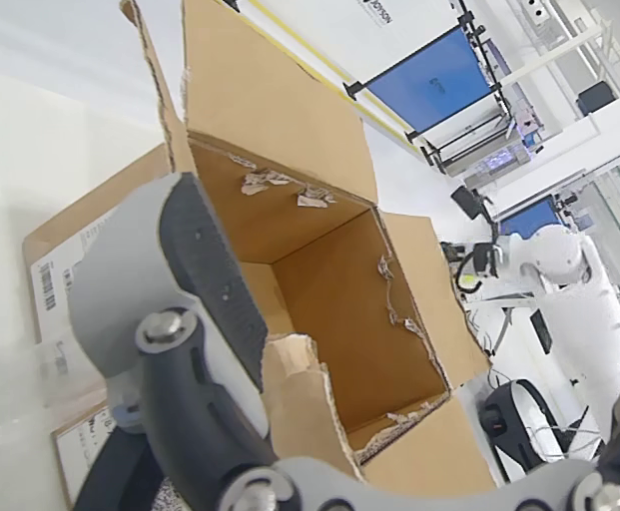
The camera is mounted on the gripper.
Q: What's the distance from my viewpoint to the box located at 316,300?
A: 60.0 cm
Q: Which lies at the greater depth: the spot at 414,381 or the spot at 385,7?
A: the spot at 385,7
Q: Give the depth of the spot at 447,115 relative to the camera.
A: 445.9 cm
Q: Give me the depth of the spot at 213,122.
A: 35.1 cm
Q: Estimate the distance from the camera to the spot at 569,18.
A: 601.1 cm
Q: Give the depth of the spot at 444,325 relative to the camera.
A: 58.4 cm
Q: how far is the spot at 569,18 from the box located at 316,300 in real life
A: 745.6 cm
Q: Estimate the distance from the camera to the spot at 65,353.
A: 36.0 cm
